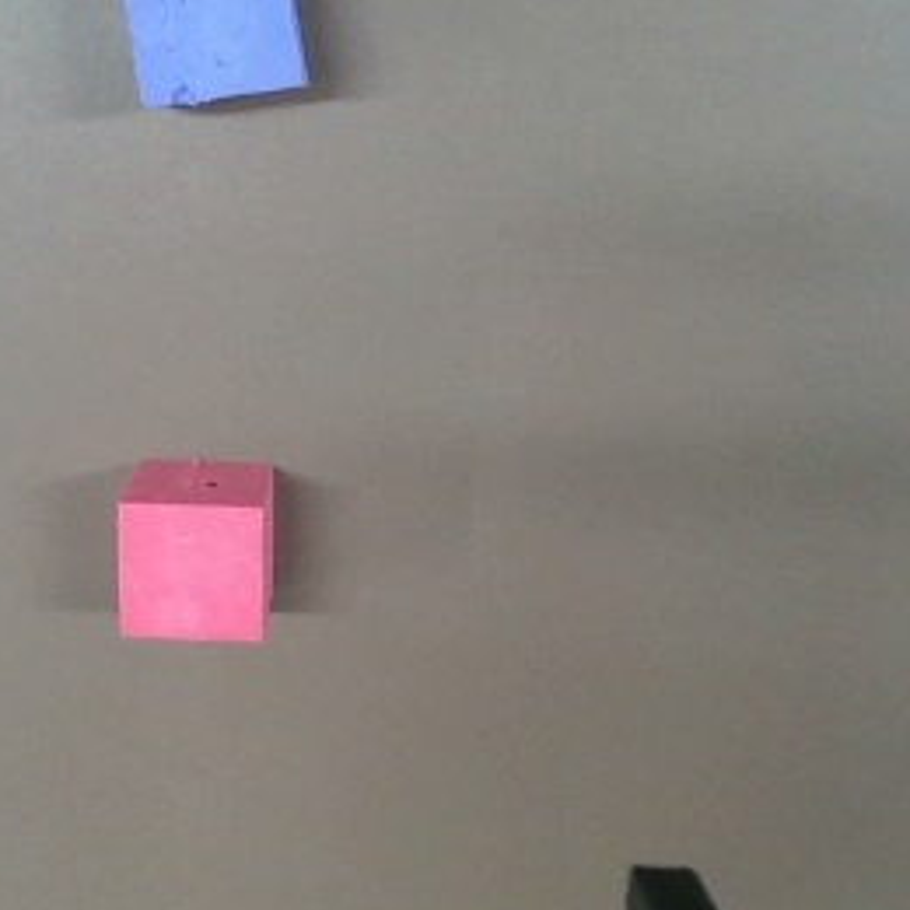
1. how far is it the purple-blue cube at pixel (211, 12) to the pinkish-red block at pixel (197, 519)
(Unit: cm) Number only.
19.7
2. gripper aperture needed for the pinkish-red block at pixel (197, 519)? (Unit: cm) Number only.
6.1
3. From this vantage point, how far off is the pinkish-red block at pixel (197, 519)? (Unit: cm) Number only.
54.9
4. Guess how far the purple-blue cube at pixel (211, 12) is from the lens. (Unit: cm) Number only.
50.2
